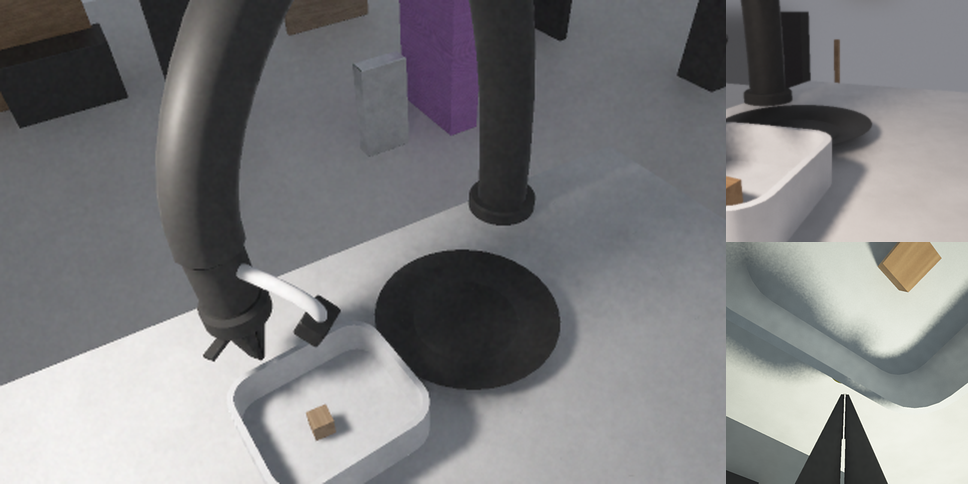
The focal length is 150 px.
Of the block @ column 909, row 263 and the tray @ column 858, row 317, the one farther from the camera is the tray.
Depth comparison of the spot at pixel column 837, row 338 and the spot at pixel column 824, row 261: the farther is the spot at pixel column 837, row 338.
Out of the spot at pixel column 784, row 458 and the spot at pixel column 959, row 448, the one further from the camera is the spot at pixel column 784, row 458.
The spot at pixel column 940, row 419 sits 6.6in from the camera.
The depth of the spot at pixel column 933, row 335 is 4.7in.
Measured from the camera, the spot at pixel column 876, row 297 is 4.3in away.
